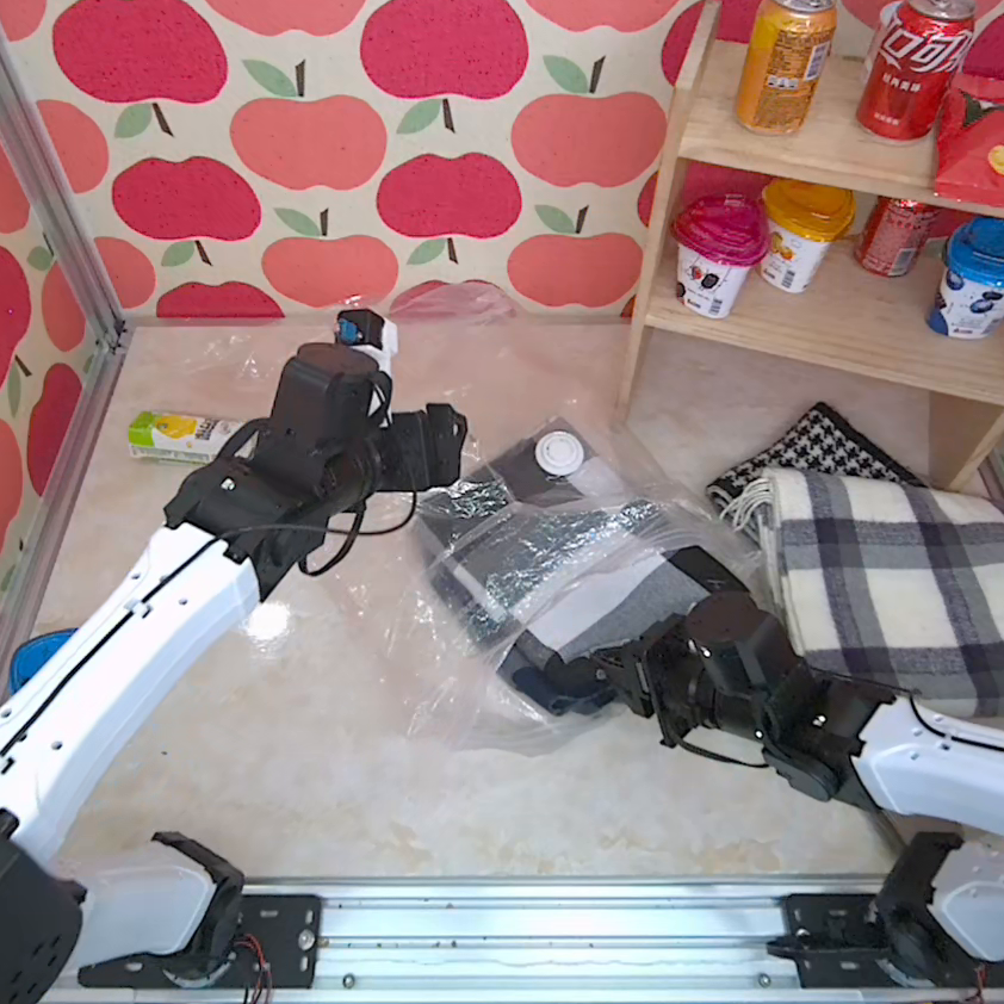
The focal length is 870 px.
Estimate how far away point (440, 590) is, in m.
0.954
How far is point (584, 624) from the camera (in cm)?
89.4
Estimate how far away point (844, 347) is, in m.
0.923
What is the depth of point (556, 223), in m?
1.157
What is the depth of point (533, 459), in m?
0.990
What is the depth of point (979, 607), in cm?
85.9
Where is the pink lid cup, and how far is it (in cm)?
(717, 236), 86.8 cm
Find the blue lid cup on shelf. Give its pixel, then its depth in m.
(990, 261), 0.838 m
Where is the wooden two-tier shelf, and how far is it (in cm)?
(943, 262), 86.1 cm
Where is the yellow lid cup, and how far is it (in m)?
(803, 218), 0.895 m
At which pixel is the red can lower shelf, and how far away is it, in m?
(891, 236), 0.930 m
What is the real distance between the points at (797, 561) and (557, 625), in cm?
25.3
